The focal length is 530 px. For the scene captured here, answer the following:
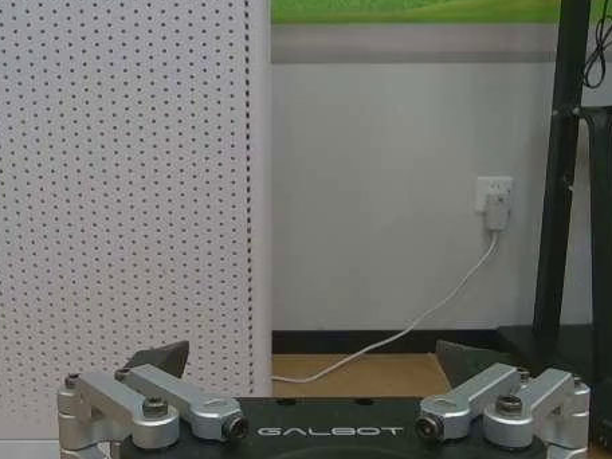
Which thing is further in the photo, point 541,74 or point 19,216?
point 541,74

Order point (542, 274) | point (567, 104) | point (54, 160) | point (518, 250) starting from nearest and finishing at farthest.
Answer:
point (54, 160) → point (567, 104) → point (542, 274) → point (518, 250)

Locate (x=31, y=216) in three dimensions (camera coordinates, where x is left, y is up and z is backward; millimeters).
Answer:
(370, 17, -696)

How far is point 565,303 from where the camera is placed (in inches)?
51.40

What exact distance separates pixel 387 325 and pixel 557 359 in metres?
0.385

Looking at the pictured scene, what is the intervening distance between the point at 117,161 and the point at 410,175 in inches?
29.11

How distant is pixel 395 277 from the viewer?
1285 mm

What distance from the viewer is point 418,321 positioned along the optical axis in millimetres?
1305

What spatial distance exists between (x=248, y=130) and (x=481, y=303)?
852 mm

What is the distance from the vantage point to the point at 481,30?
1185mm

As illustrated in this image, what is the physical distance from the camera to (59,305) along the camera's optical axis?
0.720 meters

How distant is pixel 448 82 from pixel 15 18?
887 millimetres

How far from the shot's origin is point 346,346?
1299 mm

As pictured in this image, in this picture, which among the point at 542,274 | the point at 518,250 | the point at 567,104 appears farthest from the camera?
the point at 518,250

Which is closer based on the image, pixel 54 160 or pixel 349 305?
pixel 54 160

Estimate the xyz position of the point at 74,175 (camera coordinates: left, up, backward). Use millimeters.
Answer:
(307, 72, -688)

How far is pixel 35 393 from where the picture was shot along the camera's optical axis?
0.742 m

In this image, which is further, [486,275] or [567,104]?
[486,275]

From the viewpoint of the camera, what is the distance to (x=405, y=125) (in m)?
1.218

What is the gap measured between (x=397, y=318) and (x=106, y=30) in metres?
0.932

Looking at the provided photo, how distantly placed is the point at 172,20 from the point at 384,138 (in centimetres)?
66.5

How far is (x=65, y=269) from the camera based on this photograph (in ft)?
2.333

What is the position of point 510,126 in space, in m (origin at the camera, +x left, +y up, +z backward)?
(-0.470, 0.236, -1.228)
